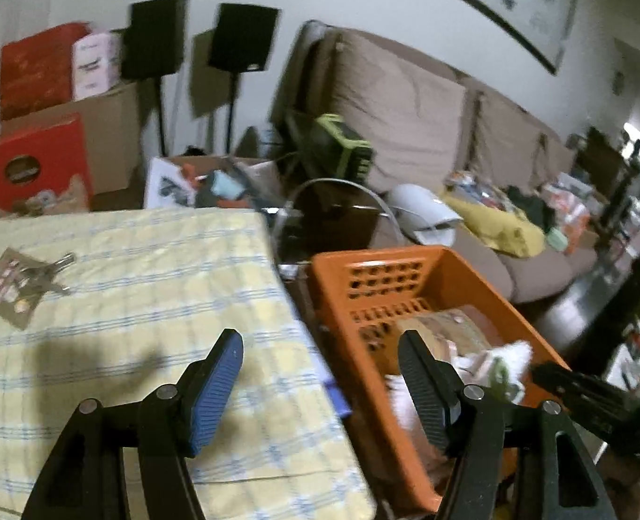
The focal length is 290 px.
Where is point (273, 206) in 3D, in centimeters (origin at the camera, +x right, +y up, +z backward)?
(-10.4, 12.0, -63.9)

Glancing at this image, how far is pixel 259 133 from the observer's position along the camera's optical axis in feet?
2.89

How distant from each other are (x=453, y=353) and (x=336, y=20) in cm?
111.8

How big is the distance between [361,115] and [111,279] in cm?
76.3

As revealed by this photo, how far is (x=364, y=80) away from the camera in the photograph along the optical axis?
29.20 inches

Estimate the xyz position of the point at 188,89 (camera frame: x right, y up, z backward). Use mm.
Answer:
(-470, 607, -827)

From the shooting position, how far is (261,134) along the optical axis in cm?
87.7

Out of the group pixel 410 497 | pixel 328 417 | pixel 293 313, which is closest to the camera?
pixel 410 497

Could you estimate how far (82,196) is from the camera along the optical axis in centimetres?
49.2

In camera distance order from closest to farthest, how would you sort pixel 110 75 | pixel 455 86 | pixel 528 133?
1. pixel 110 75
2. pixel 455 86
3. pixel 528 133

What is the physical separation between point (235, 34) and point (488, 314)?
35.65 inches

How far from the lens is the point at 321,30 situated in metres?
0.78

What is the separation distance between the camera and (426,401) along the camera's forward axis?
0.08m

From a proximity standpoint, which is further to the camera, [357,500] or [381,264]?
[381,264]

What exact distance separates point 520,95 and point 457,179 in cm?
104.6

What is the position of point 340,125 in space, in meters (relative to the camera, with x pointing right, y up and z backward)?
(0.040, 0.264, -0.525)

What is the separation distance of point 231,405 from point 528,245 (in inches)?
38.93

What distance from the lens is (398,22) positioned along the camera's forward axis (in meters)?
0.84

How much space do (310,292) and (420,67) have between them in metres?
0.93

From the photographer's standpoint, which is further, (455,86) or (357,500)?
(455,86)

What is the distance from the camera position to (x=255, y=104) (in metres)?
0.96

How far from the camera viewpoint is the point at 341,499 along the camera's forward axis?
14.8cm

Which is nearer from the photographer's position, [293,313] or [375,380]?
[375,380]
